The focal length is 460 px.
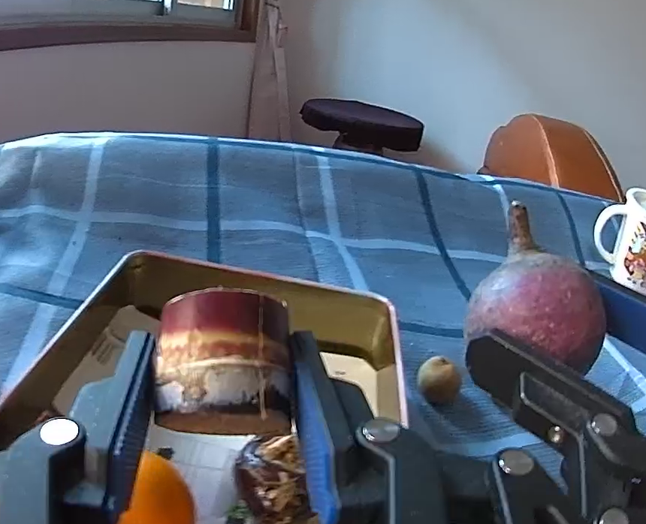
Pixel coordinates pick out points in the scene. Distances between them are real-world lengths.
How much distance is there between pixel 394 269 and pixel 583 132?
141.1 centimetres

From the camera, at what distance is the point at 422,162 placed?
2512 mm

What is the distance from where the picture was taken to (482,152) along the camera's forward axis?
7.852 ft

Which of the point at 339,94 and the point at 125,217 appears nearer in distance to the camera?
the point at 125,217

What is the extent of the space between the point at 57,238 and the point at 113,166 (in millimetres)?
86

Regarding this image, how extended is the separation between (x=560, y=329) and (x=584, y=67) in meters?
2.581

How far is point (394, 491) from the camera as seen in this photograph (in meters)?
0.068

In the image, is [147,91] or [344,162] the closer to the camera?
[344,162]

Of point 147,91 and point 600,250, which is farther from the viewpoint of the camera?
point 147,91

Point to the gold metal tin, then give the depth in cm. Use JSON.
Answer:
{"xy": [373, 314], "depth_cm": 24.9}

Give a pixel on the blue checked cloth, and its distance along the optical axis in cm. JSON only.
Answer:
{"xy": [234, 194], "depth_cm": 37.2}

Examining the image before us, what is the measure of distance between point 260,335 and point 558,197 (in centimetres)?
51.1

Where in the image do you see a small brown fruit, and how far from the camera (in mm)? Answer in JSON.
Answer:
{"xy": [439, 378], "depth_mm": 243}

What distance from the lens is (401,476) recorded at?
71 millimetres

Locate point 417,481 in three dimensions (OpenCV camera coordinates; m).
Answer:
(0.017, 0.036, 0.070)

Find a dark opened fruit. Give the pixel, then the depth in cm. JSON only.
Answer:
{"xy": [272, 480], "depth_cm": 15.7}

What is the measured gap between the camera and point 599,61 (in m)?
1.993

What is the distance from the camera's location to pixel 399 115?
85.41 inches

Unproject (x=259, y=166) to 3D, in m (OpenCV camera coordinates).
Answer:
(-0.055, -0.085, 0.400)

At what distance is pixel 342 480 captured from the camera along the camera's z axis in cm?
7.5

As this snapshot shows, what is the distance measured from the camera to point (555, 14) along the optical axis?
1965 millimetres
